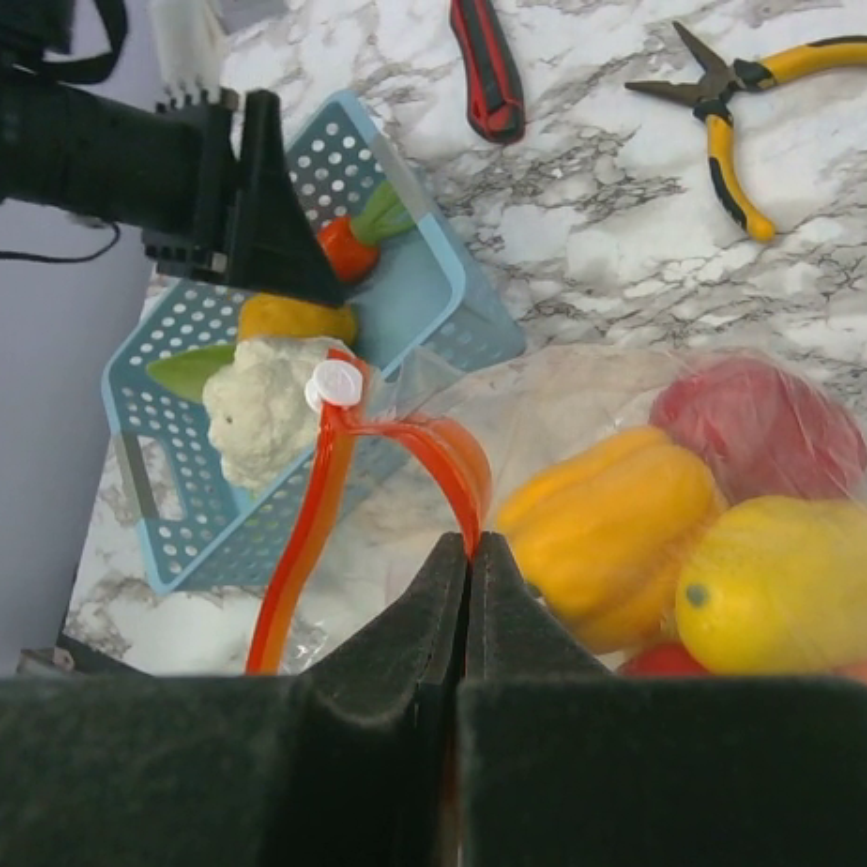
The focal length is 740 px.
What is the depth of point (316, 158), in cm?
51.3
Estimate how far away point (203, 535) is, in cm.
51.3
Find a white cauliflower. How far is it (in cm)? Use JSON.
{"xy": [261, 417], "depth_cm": 45.9}
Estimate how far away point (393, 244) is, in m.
0.54
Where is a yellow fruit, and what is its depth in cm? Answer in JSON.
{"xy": [794, 586], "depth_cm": 22.1}
